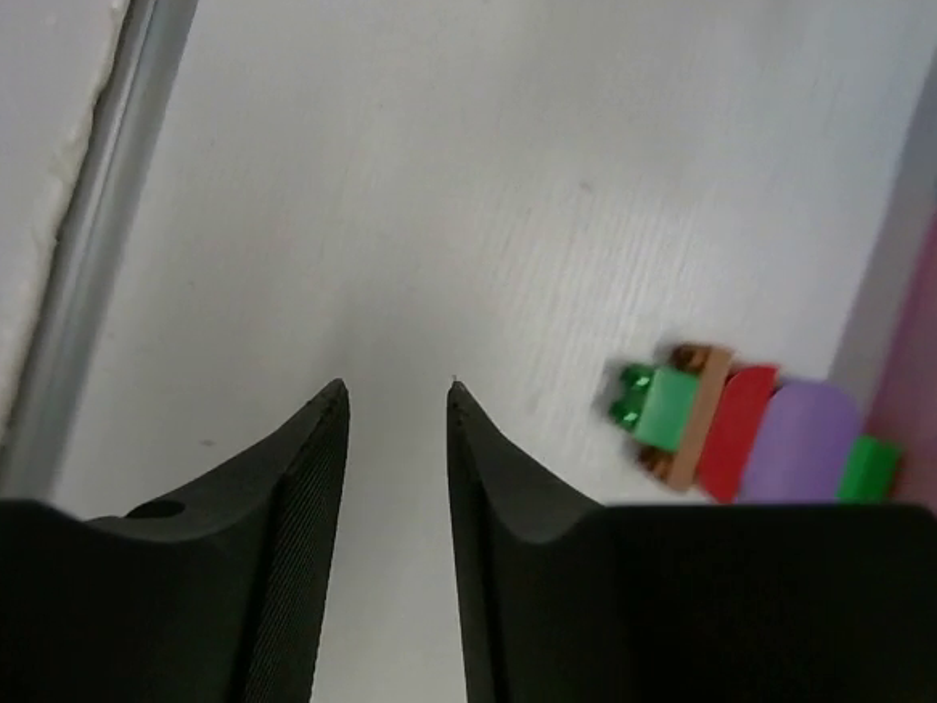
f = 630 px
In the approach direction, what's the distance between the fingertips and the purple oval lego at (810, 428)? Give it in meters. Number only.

0.049

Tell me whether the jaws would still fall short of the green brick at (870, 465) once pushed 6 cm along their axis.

nope

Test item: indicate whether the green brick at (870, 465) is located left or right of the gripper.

right

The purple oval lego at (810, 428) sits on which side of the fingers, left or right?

right

